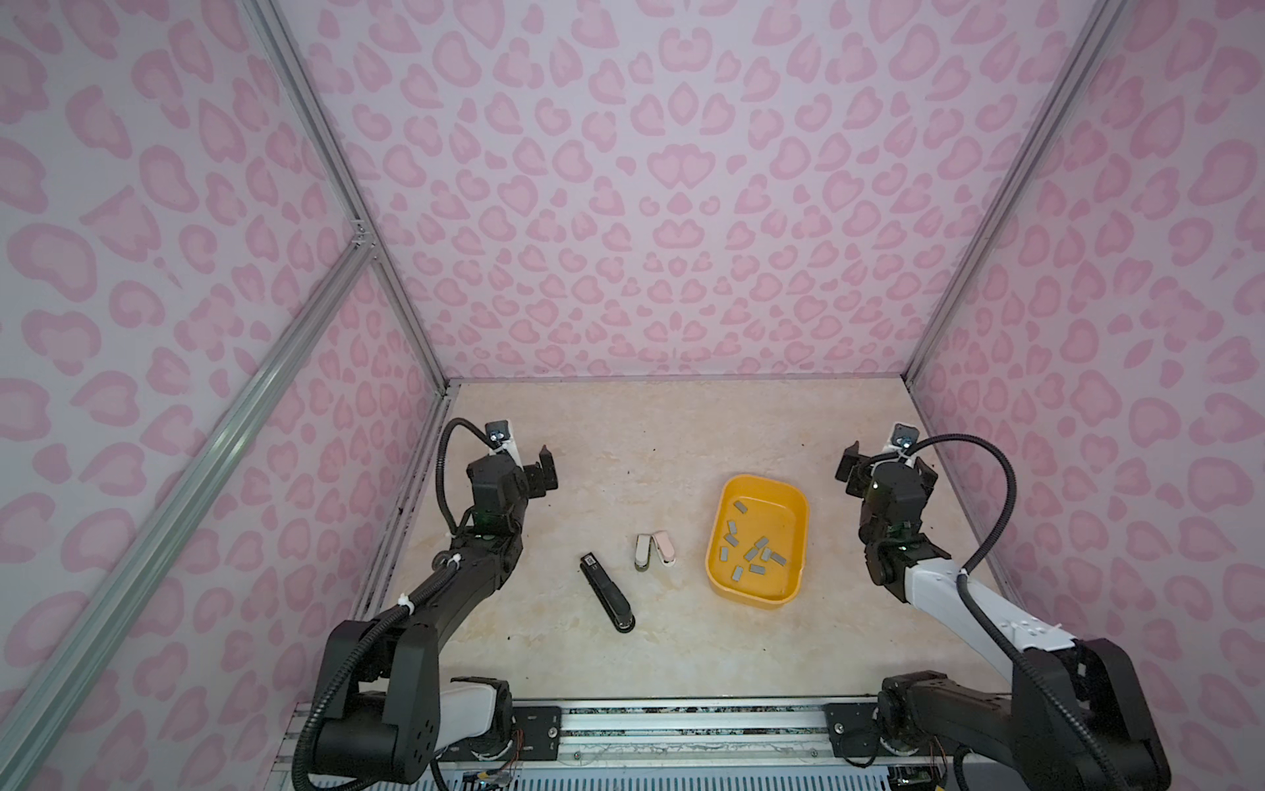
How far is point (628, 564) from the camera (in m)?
0.93
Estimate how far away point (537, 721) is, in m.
0.76
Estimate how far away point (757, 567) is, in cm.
92.1
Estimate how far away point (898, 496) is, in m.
0.64
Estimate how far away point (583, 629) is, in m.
0.85
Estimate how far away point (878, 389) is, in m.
1.23
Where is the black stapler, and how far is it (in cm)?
(614, 601), 84.8 cm
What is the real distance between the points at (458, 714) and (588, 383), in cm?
81.2
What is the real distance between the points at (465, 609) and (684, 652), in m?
0.42
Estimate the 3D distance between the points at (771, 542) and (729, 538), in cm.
8.1
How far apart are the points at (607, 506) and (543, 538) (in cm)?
14.1
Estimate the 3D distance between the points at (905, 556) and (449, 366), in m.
1.08
